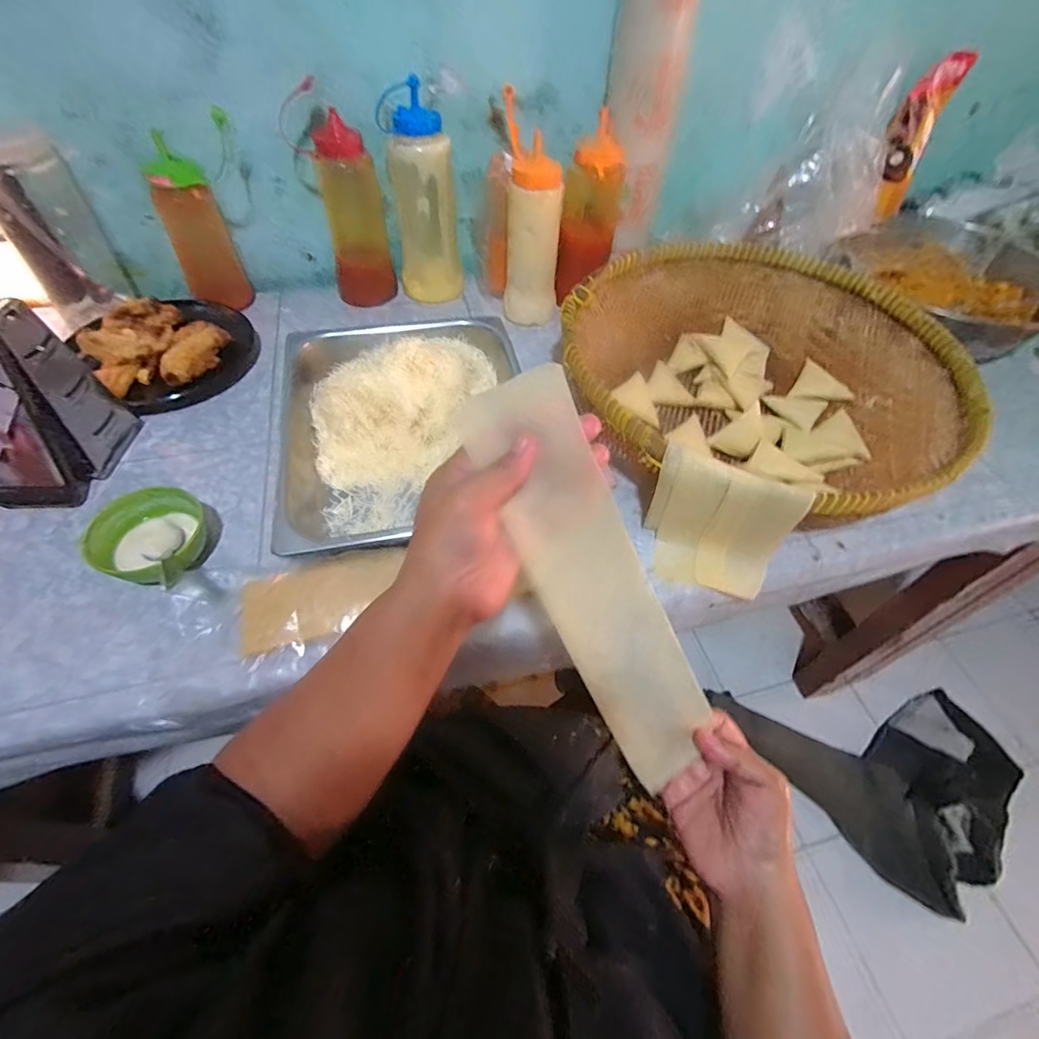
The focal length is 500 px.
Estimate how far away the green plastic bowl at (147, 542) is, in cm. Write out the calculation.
Opposite edges: (82, 534), (214, 533)
Actual size ~ 12.1 cm
Size in the image = sqrt((214 - 82)**2 + (534 - 533)**2) = 132 px
Depth = focal length * actual size / size in the image = 500 * 12.1 / 132 = 45.8 cm
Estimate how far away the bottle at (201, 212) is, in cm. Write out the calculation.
Opposite edges: (155, 130), (230, 309)
Actual size ~ 25.7 cm
Size in the image = sqrt((230 - 155)**2 + (309 - 130)**2) = 194 px
Depth = focal length * actual size / size in the image = 500 * 25.7 / 194 = 66.2 cm
